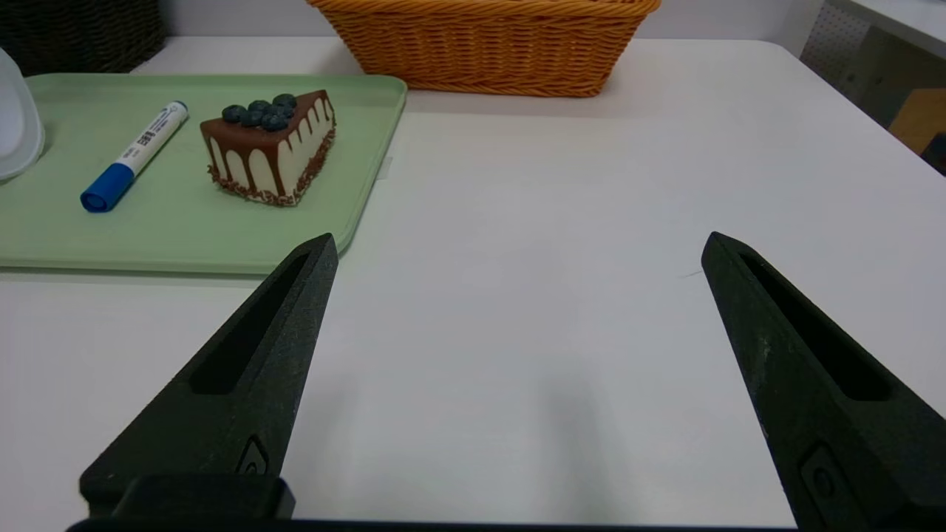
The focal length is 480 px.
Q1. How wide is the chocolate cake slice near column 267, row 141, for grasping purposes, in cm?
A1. 8.6 cm

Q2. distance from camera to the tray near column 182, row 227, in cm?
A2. 30.0 cm

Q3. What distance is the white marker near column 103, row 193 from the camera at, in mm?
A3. 307 mm

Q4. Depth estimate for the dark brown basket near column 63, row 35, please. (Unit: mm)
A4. 441 mm

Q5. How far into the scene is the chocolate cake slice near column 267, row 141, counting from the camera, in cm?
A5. 28.7 cm

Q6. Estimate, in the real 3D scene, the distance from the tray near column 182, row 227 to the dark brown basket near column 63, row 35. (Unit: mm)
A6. 308 mm

